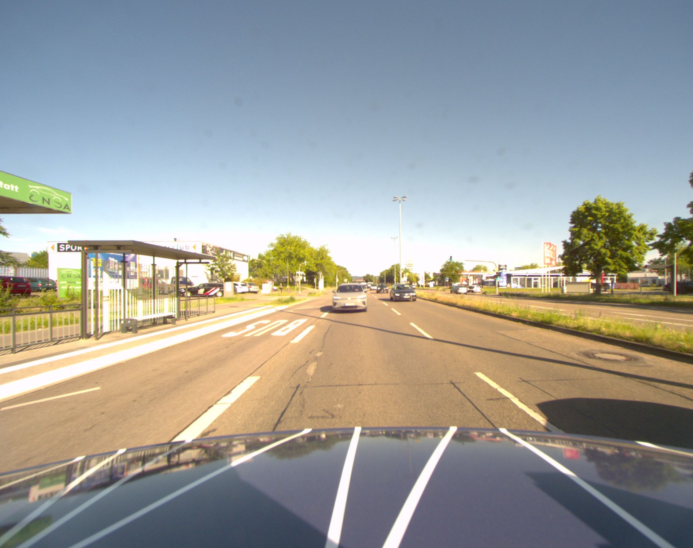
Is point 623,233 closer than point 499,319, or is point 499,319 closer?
point 499,319

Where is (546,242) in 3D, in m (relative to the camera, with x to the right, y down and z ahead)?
(35.59, -5.50, 48.93)

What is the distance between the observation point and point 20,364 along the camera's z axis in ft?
19.6

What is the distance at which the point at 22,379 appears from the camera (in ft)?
16.7

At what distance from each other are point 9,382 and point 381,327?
8982 mm

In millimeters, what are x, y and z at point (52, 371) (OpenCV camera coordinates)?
(-5563, 1865, 5523)

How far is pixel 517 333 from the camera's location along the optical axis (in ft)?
28.5

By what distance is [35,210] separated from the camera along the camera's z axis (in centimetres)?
1543

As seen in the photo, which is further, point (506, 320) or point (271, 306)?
point (271, 306)

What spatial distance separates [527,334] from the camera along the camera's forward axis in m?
8.29

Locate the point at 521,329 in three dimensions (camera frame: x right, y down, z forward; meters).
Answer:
(5.88, 1.88, 9.13)

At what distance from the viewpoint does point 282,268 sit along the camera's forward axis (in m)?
79.4

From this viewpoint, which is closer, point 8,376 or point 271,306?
point 8,376

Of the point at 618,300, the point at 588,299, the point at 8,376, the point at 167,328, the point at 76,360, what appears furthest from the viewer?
the point at 588,299

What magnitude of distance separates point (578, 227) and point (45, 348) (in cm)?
4242

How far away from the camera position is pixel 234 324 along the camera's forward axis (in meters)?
12.0

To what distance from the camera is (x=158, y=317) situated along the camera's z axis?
395 inches

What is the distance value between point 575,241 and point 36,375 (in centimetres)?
4041

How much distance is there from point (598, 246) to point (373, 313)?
28.4 metres

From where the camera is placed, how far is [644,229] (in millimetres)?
28515

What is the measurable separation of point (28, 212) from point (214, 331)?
1368 centimetres

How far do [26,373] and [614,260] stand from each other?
40.0m

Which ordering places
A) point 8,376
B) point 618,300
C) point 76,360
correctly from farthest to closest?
1. point 618,300
2. point 76,360
3. point 8,376
